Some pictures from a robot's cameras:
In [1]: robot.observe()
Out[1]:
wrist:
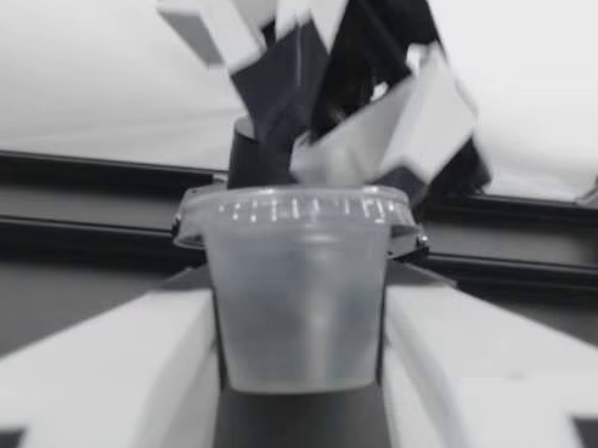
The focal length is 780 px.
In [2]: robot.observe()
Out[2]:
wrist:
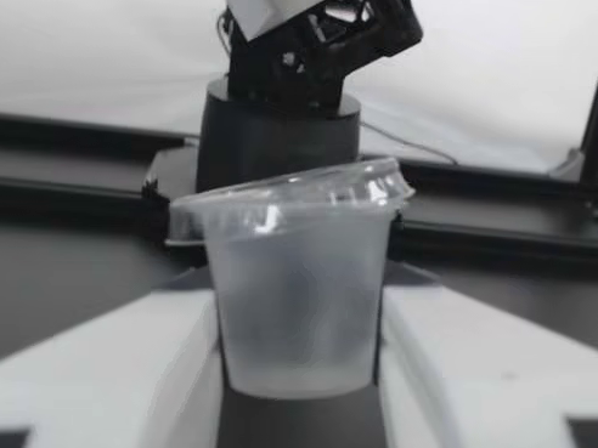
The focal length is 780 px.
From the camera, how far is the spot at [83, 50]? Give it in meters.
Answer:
Around 0.848 m
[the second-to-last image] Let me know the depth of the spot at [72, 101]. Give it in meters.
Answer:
Around 0.858 m
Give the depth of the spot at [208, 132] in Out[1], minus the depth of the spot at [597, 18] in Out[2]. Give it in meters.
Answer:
0.126 m
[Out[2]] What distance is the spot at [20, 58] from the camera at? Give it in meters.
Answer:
Around 0.829 m
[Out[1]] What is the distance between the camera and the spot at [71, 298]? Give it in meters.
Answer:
Around 0.513 m
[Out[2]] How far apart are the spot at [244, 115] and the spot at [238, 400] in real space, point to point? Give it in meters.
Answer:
Around 0.220 m
